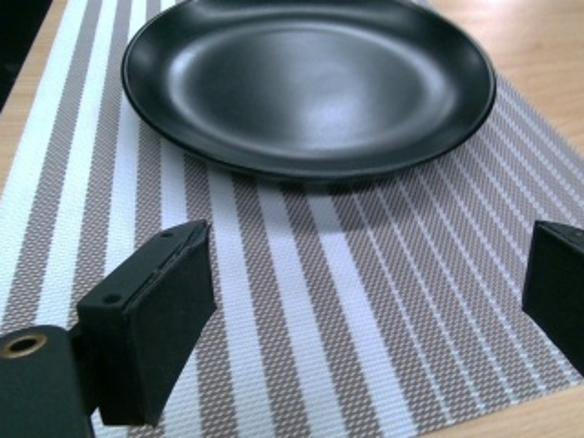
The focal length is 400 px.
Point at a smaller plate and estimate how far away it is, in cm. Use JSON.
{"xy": [309, 81], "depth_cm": 25.8}
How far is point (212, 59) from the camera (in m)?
0.254
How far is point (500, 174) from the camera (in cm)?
21.4
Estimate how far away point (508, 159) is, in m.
0.223
